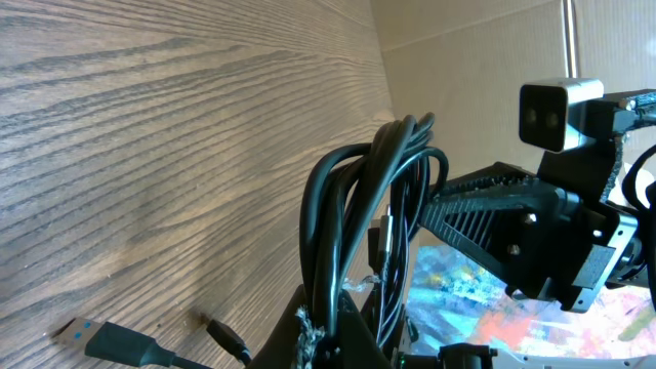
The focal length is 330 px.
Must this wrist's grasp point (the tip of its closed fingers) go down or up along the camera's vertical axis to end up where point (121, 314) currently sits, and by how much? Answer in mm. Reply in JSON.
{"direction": "down", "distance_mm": 35}

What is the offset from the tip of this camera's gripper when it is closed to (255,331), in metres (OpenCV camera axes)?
(-0.059, 0.087, 0.178)

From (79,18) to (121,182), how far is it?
9.0 cm

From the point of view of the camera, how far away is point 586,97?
0.189 meters

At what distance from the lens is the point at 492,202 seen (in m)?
0.188

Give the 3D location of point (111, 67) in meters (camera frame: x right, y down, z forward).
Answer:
(-0.126, -0.068, 0.190)

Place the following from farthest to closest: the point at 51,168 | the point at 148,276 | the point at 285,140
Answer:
the point at 285,140, the point at 148,276, the point at 51,168

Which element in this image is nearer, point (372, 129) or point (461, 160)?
point (372, 129)

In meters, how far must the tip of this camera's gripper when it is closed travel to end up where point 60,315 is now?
0.136

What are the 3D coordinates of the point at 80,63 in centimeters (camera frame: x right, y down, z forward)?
(-13.2, -6.5, 17.5)

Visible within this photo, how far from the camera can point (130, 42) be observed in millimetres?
204

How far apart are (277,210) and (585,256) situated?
0.242 m

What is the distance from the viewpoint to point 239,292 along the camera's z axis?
0.858ft

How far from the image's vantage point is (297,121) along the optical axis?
0.397m

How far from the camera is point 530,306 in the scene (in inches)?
40.17

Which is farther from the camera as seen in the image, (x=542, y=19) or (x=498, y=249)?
(x=542, y=19)

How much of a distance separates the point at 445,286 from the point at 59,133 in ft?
3.641

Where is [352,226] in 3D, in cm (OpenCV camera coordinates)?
(0.6, 1.0, 8.2)

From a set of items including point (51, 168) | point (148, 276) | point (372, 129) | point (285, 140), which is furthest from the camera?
point (372, 129)

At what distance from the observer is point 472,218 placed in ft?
0.629

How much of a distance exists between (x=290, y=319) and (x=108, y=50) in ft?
0.654

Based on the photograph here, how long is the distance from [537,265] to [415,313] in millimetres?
1030

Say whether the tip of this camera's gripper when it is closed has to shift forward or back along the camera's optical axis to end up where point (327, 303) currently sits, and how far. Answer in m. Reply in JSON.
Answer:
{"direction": "back", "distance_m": 0.025}

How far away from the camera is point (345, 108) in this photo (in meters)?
0.571

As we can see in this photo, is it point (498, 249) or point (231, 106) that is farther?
point (231, 106)

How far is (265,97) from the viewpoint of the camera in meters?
0.339

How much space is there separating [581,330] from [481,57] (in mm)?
861
